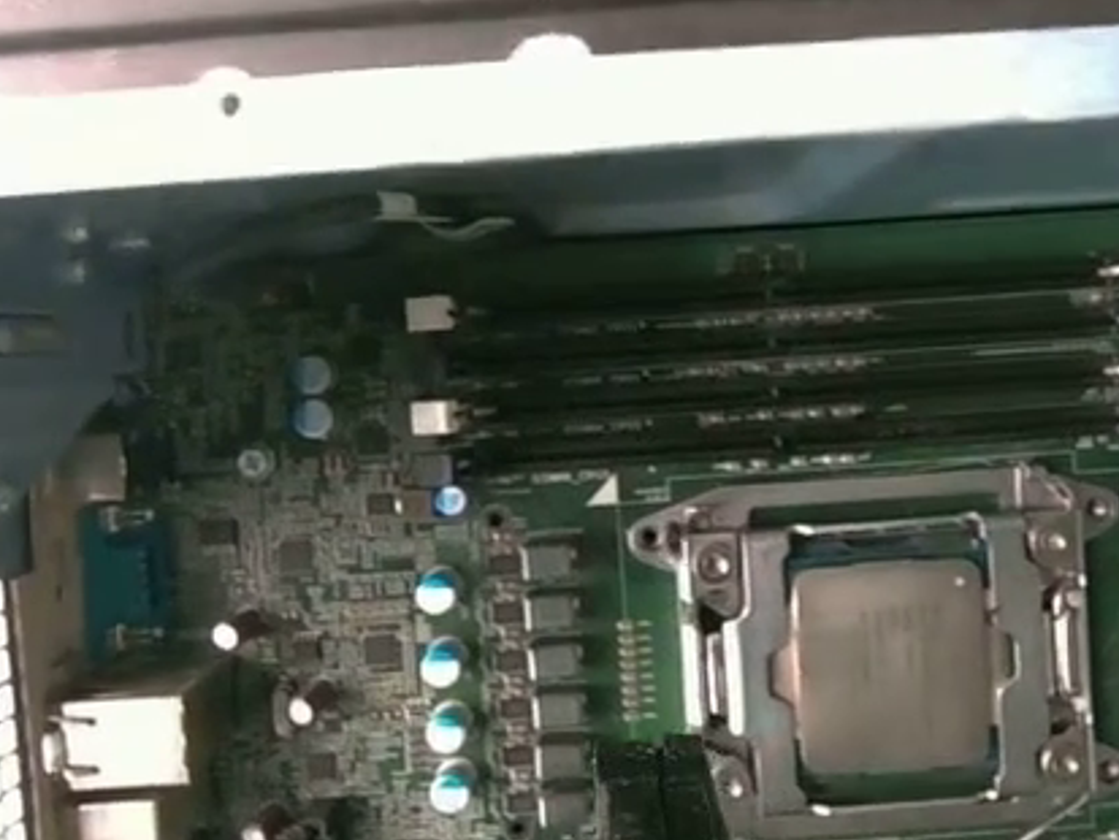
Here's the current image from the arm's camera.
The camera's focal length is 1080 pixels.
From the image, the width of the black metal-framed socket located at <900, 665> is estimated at 3.2 inches.
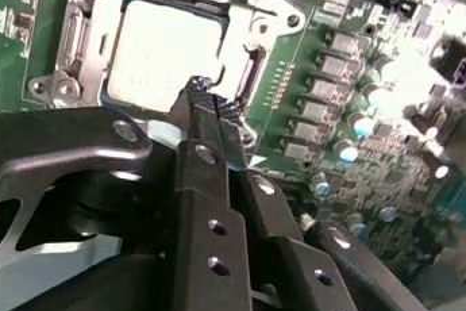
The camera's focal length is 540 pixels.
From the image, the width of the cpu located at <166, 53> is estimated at 1.6 inches.
